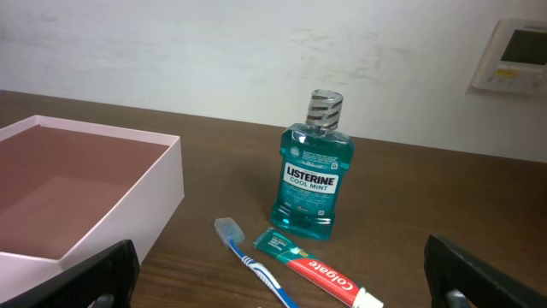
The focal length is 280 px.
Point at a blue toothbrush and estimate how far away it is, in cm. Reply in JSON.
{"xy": [252, 262], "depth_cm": 28.7}
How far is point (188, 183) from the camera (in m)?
0.413
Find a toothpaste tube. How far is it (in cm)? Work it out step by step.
Pixel: (320, 273)
Edge pixels: (313, 282), (324, 264)
Apparent size = sqrt((324 - 313)**2 + (282 - 264)**2) = 21 px
Physical size ~ 2.1 cm
Depth = focal length * physical size / apparent size = 280 * 2.1 / 21 = 28.0 cm
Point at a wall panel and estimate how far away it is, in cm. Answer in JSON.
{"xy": [517, 56], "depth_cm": 51.4}
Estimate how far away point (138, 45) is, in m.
0.582
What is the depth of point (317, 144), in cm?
27.6
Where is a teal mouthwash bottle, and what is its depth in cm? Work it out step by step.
Pixel: (312, 174)
Edge pixels: (281, 154), (346, 170)
Apparent size = sqrt((346 - 281)**2 + (170 - 154)**2) = 67 px
Physical size ~ 7.1 cm
Depth = focal length * physical size / apparent size = 280 * 7.1 / 67 = 29.7 cm
